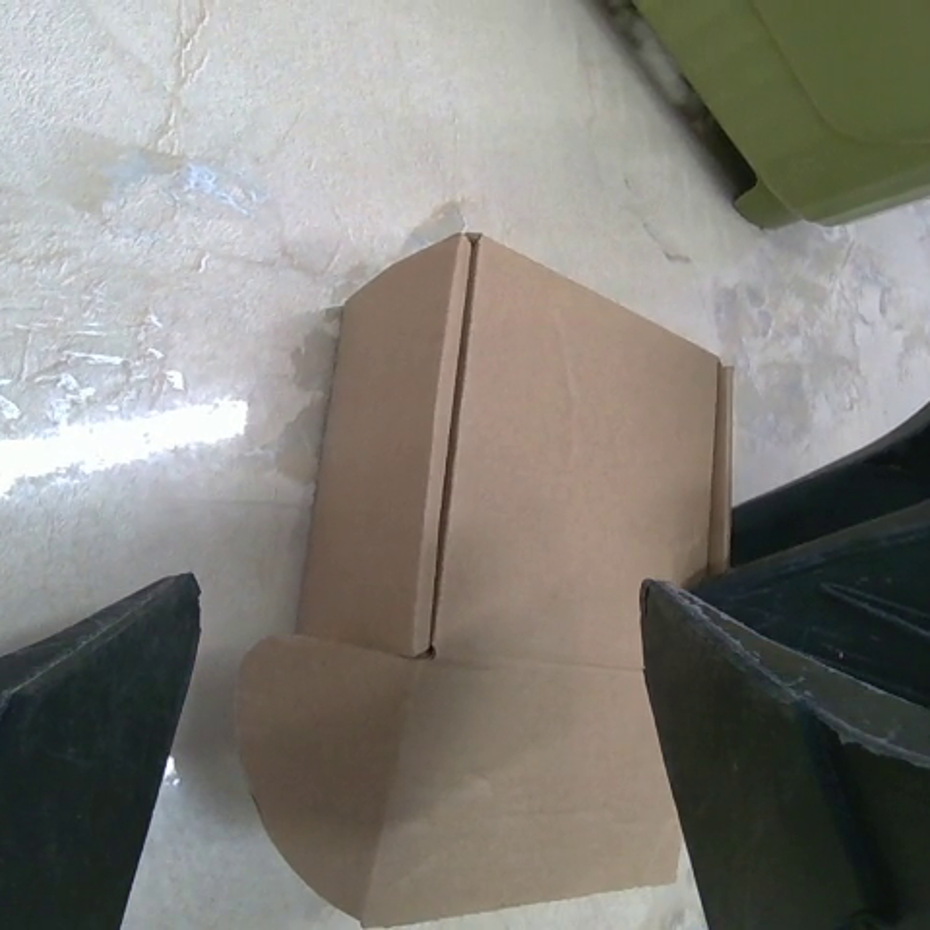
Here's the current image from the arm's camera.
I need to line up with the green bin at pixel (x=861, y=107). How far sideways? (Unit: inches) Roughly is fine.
7in to the right
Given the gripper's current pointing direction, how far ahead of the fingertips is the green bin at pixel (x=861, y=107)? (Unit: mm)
219mm
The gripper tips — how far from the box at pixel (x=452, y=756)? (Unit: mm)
42mm
